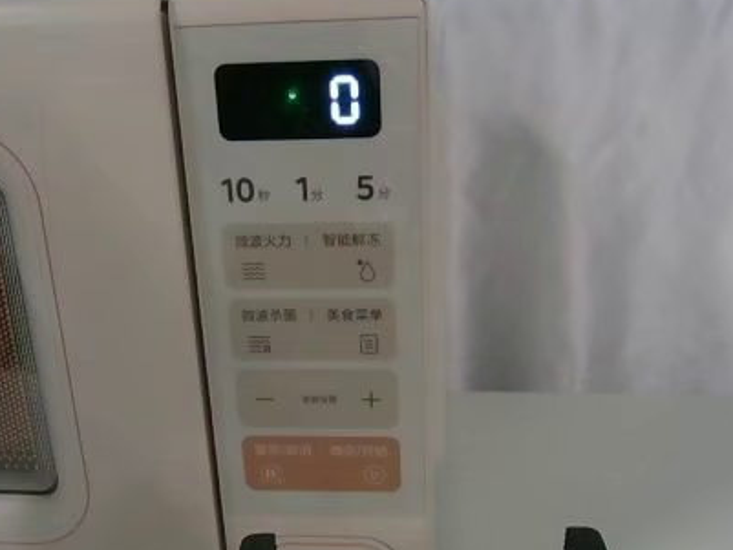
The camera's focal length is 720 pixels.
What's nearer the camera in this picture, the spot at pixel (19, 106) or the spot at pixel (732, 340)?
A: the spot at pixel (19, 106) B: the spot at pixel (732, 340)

A: the spot at pixel (19, 106)

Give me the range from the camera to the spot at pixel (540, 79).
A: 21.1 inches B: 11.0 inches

A: 21.1 inches

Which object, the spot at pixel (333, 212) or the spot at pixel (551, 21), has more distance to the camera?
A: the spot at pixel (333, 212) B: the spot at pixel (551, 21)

B: the spot at pixel (551, 21)

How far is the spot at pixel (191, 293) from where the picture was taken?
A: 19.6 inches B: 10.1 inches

B: 10.1 inches

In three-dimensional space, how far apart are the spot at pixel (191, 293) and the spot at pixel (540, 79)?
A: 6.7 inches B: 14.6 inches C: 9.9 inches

B: 14.6 inches

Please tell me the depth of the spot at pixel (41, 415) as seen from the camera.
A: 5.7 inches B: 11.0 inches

B: 11.0 inches

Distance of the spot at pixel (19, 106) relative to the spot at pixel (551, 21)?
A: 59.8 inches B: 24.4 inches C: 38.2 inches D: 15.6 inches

D: 15.6 inches

